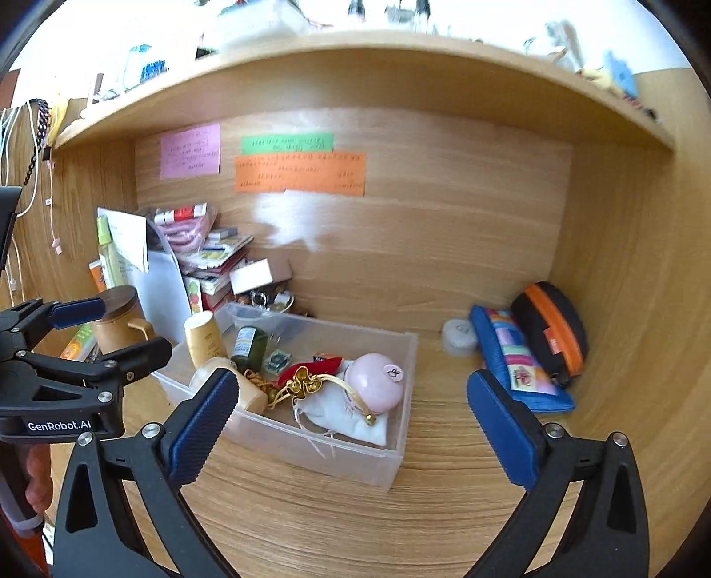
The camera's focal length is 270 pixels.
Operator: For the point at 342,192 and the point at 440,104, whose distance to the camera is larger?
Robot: The point at 342,192.
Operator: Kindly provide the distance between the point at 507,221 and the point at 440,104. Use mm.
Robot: About 193 millimeters.
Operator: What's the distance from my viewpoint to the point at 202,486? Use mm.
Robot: About 185 millimeters.
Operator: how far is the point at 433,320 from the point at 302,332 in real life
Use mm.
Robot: About 219 millimeters.
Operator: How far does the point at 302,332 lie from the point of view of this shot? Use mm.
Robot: About 339 millimeters.
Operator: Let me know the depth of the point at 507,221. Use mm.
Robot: About 346 millimeters.
